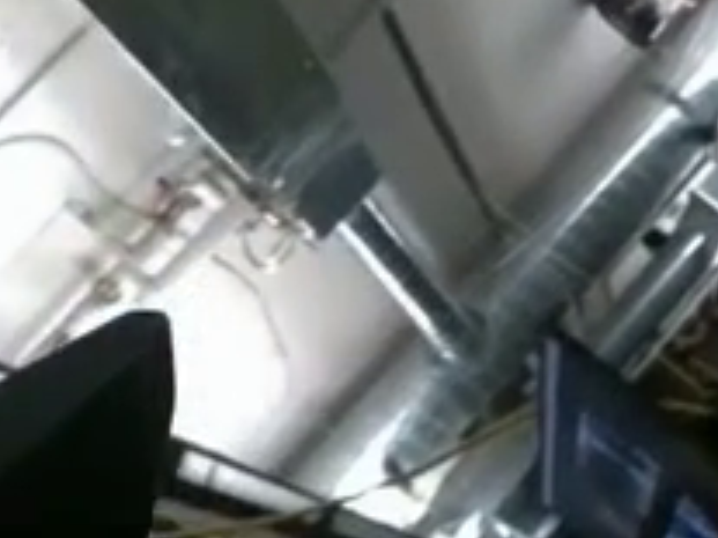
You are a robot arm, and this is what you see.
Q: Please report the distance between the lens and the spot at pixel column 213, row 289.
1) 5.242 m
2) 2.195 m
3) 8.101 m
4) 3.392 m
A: 4) 3.392 m
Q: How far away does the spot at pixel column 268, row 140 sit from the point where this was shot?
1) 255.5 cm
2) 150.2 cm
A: 1) 255.5 cm
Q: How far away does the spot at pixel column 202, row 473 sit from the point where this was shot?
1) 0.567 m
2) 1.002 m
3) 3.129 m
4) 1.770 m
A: 3) 3.129 m
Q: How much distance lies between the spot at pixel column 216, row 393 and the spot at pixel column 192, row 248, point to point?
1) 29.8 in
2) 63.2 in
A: 1) 29.8 in
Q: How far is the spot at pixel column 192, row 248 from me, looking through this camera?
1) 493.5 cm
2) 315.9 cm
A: 2) 315.9 cm
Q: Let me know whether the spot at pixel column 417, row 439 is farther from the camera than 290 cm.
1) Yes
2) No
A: 1) Yes
